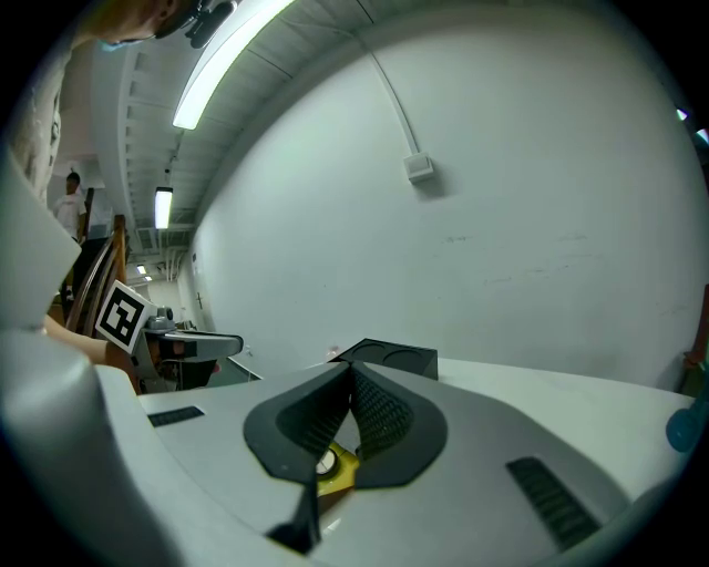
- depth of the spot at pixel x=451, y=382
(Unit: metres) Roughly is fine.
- 0.30 metres
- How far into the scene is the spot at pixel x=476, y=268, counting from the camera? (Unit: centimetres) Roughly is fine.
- 47 centimetres
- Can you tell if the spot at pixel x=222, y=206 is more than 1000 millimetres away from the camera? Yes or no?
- yes
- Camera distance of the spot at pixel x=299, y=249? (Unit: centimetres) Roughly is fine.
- 86 centimetres
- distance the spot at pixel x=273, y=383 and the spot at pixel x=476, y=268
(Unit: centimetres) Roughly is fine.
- 60 centimetres
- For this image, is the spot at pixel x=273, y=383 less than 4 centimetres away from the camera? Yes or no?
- no
